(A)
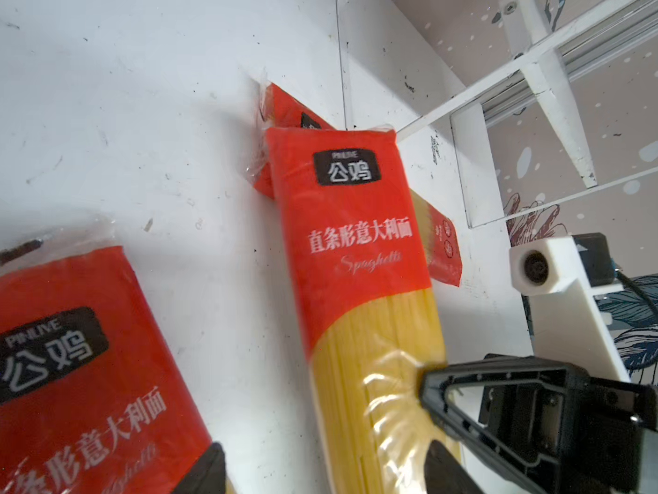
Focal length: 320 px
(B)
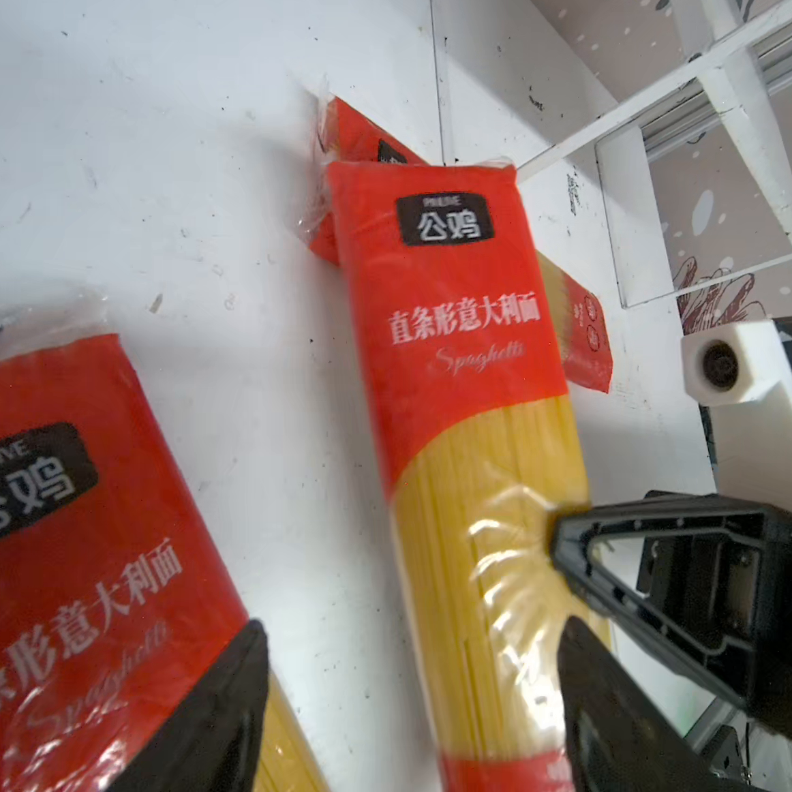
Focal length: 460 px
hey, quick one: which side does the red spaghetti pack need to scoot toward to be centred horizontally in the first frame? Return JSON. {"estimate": "right"}
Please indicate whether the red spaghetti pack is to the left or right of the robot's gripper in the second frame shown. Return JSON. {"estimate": "left"}
